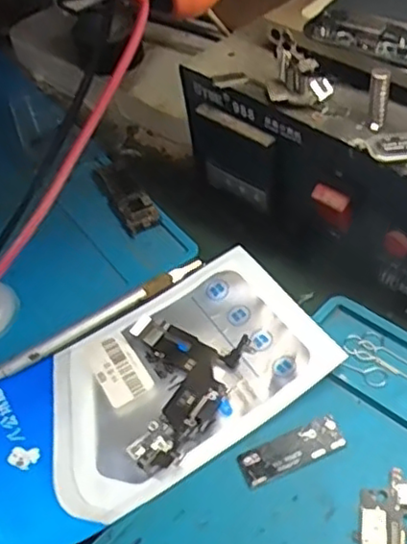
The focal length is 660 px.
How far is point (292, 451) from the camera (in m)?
0.272
